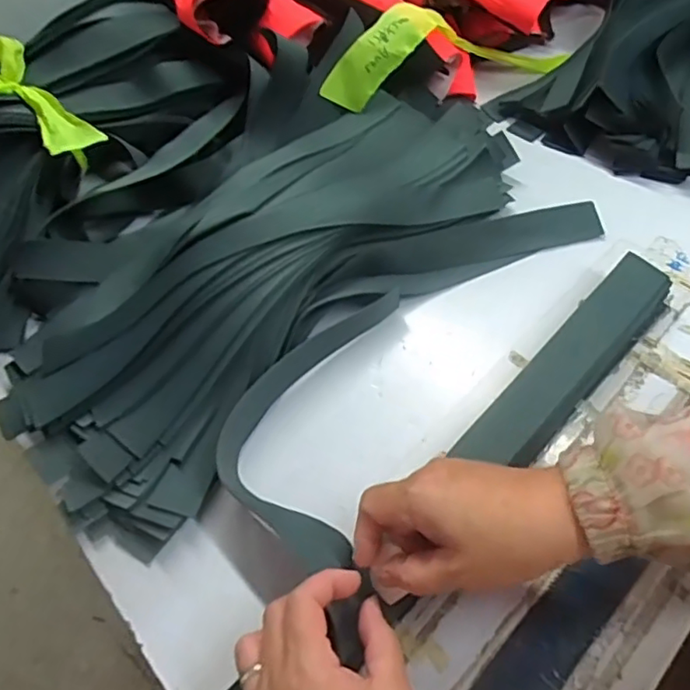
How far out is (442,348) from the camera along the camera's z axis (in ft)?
1.664

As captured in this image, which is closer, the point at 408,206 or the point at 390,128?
the point at 408,206

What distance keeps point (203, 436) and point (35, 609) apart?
96.1cm

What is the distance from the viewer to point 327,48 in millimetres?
601

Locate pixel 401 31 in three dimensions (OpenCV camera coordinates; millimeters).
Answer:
(59, -327, 580)

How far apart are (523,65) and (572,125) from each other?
0.151 metres

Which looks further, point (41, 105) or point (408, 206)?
point (41, 105)

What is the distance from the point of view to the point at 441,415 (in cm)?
48.0

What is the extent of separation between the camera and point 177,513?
0.456 m

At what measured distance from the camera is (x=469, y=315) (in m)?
0.517

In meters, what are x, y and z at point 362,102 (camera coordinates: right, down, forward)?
(0.019, -0.264, 0.618)

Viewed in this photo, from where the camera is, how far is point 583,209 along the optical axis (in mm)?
536

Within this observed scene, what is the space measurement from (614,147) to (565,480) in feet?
1.301

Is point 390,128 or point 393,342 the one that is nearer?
point 393,342

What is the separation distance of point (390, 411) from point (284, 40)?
38.9cm

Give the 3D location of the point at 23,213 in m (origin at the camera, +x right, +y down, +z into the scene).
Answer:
(-0.306, -0.131, 0.607)

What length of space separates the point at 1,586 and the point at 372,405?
107.3 centimetres

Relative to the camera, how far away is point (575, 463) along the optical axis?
0.317 metres

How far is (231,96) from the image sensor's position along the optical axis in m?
0.669

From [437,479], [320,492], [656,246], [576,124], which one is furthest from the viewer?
[576,124]

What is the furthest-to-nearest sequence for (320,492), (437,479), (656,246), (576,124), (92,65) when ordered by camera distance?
1. (92,65)
2. (576,124)
3. (656,246)
4. (320,492)
5. (437,479)

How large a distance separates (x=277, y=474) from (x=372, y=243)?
0.206m

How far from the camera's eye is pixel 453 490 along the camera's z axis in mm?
328
